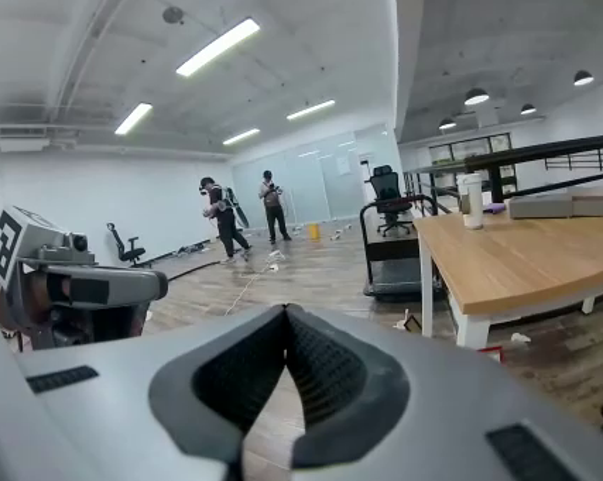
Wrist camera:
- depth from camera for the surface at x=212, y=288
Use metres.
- ~2.671 m.
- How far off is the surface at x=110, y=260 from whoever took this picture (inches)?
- ~144.5 in.
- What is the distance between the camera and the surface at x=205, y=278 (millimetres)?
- ~3082 mm.
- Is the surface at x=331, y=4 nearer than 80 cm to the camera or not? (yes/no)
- No.
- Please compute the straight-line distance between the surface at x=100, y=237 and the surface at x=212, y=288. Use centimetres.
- ~324.8 cm.
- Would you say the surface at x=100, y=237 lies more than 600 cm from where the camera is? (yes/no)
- No.
